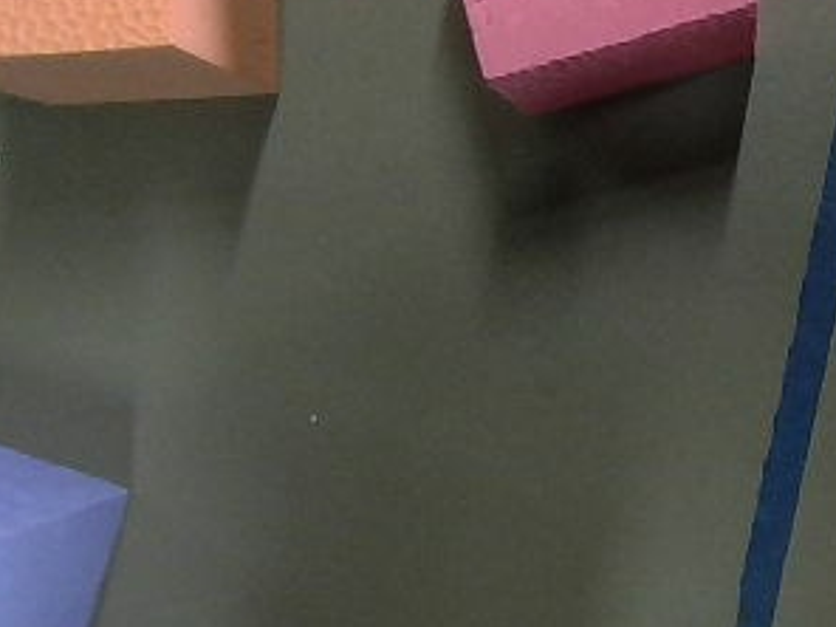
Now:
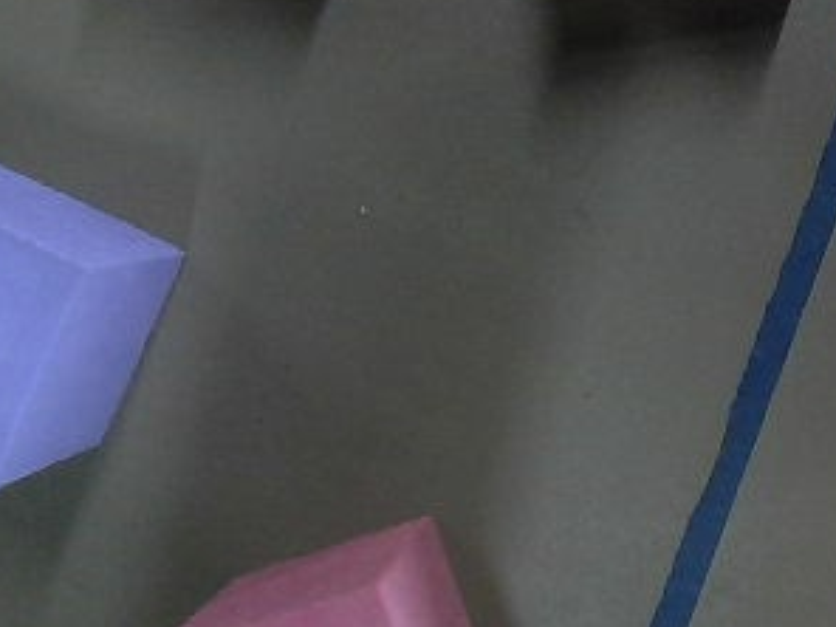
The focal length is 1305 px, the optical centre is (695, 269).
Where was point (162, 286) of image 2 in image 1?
[107, 530]
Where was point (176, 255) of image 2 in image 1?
[119, 495]
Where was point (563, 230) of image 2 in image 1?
[531, 411]
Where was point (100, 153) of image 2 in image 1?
[28, 396]
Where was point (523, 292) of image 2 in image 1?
[497, 484]
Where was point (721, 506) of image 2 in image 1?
out of view
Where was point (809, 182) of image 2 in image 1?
[790, 322]
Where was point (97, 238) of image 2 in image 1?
[23, 494]
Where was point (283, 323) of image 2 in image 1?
[242, 553]
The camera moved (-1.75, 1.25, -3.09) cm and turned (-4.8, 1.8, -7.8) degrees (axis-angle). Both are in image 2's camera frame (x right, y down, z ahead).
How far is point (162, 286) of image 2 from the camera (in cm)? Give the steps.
Match in image 1: (107, 530)
Lens distortion: small
Without the rotation = (107, 530) rotated by (4.8, -1.8, 7.8) degrees = (41, 336)
Shift in x = 41 - 162 = -121 px
Pixels from centre = 41 - 695 = -654 px
Depth = (focal length × move right - pixels from centre × move ahead) / shift = (1305 × (-1.75) - (-654) × (-3.09)) / (-121) = (-2283.75 - 2020.86) / (-121) = -4304.61 / (-121) = 35.6 cm
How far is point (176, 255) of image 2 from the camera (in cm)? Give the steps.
Match in image 1: (119, 495)
Lens distortion: small
Without the rotation = (119, 495) rotated by (4.8, -1.8, 7.8) degrees = (56, 303)
Shift in x = 56 - 176 = -120 px
Pixels from centre = 56 - 695 = -639 px
Depth = (focal length × move right - pixels from centre × move ahead) / shift = (1305 × (-1.75) - (-639) × (-3.09)) / (-120) = (-2283.75 - 1974.51) / (-120) = -4258.26 / (-120) = 35.5 cm
